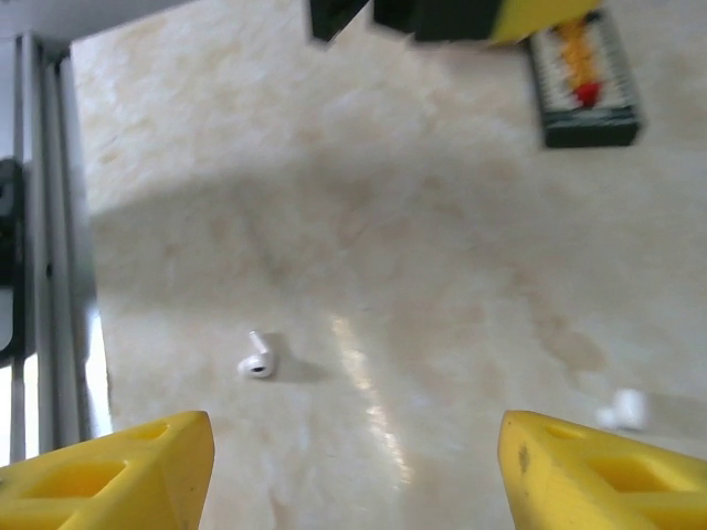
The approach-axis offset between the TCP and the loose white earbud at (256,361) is 5.7 inches.
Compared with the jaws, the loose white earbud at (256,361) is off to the left.
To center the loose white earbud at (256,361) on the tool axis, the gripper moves 2.3 inches to the left and 3.7 inches down.
